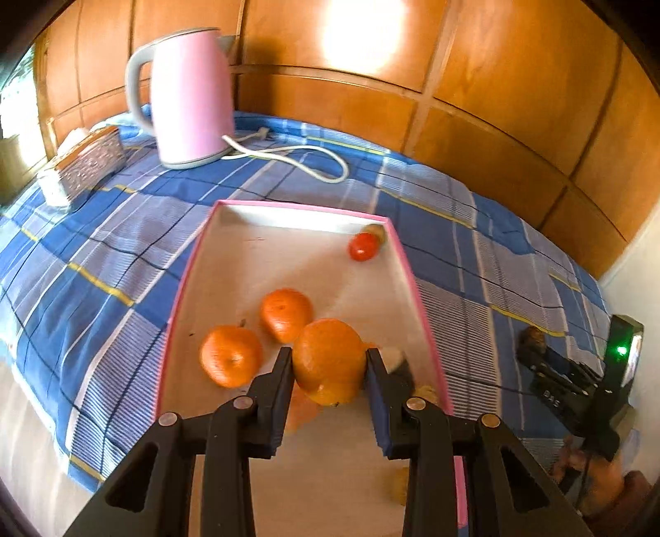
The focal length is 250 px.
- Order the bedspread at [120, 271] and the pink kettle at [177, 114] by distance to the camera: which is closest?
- the bedspread
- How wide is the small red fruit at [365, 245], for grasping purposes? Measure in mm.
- approximately 33 mm
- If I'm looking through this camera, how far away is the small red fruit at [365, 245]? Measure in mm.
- approximately 247 mm
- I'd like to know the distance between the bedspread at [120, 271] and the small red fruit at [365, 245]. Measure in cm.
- approximately 26.0 cm
